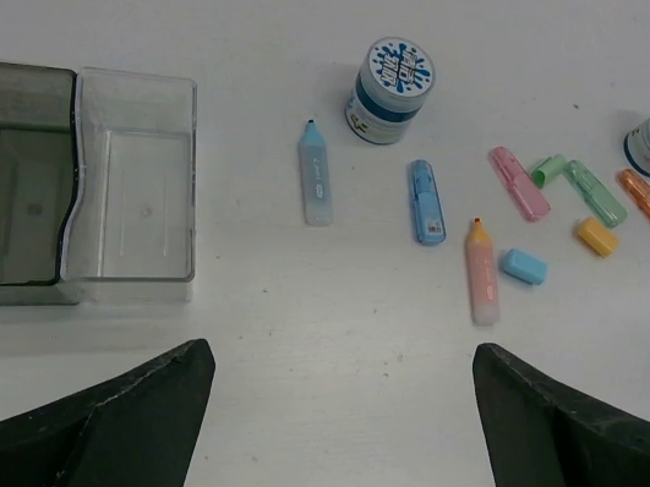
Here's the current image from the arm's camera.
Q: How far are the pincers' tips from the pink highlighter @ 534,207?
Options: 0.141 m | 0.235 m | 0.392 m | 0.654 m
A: 0.392 m
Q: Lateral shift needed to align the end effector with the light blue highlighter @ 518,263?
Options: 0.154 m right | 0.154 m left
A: 0.154 m right
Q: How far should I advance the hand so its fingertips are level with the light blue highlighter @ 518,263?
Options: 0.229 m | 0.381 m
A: 0.229 m
